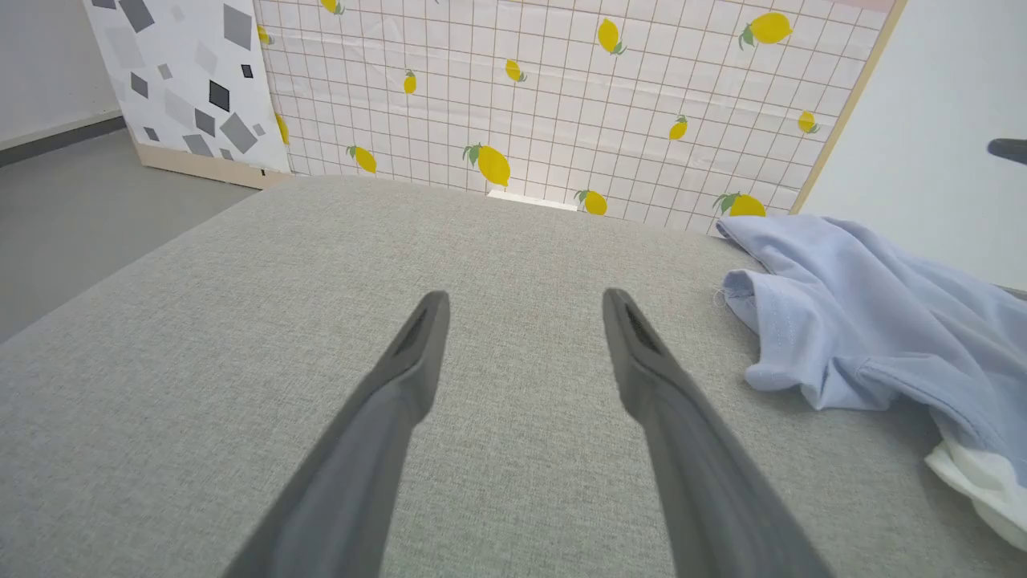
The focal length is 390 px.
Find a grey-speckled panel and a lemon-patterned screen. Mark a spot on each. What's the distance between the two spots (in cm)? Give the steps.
Grey-speckled panel: pixel (176, 80), depth ≈ 99.7 cm
Lemon-patterned screen: pixel (562, 96), depth ≈ 82.7 cm
Offset in the image plane ≈ 100.2 cm
Depth offset = 99.7 − 82.7 = 17.0 cm
Total distance = √(offset in the image plane² + depth offset²) = √(100.2² + 17.0²) = 101.6 cm
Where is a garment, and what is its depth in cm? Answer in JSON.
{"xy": [866, 321], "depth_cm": 29.8}
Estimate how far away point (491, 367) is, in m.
0.231
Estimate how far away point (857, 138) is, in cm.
88.2
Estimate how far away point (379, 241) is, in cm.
33.6
